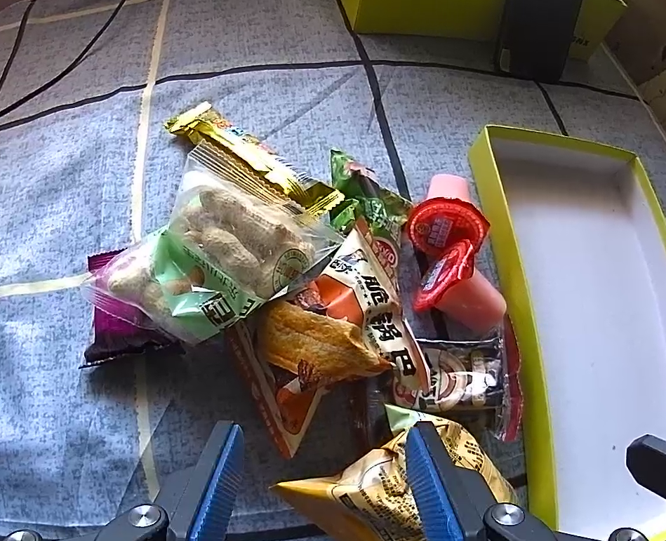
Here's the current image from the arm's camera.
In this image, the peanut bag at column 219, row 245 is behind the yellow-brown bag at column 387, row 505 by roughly 1.0 in.
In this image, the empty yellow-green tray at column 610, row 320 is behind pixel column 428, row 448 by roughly 6.1 in.
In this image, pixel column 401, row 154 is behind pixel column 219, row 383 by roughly 2.9 in.
